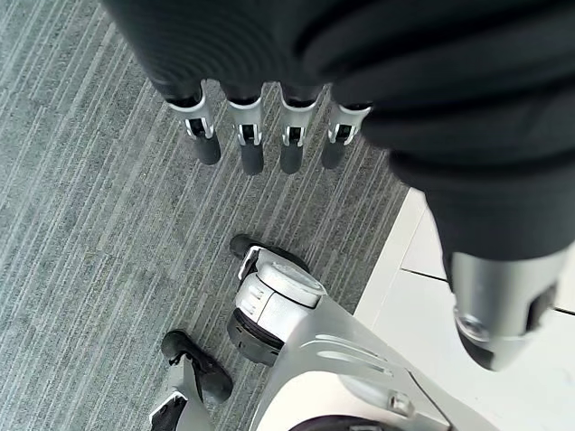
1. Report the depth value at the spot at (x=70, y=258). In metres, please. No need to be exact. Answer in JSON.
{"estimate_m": 0.58}
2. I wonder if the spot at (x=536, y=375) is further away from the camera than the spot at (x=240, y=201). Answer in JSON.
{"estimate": false}
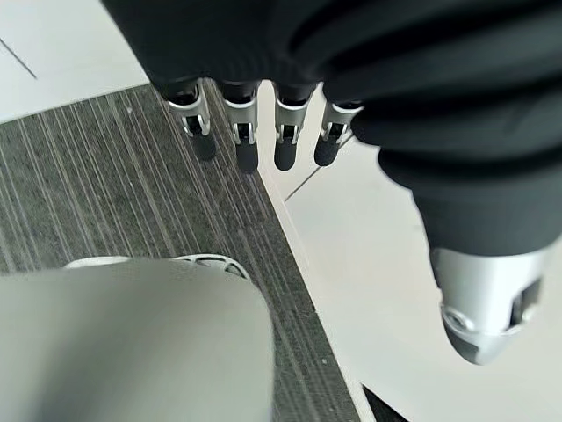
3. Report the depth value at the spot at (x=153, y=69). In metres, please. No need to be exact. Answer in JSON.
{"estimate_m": 0.08}
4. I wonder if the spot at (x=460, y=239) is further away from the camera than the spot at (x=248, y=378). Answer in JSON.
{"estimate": false}
